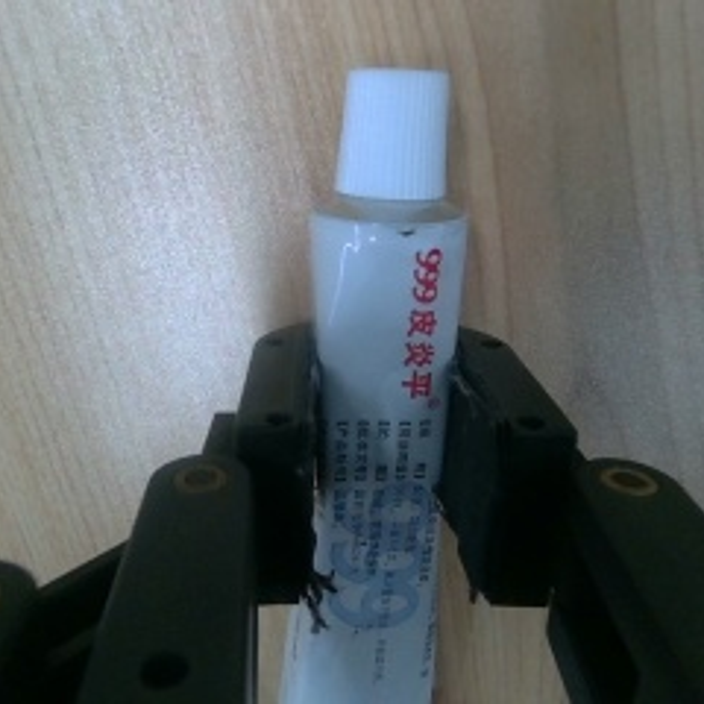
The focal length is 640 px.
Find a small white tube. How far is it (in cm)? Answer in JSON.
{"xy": [388, 230], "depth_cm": 7.2}
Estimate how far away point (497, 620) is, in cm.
12.4
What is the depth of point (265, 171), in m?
0.100
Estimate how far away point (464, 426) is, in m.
0.079
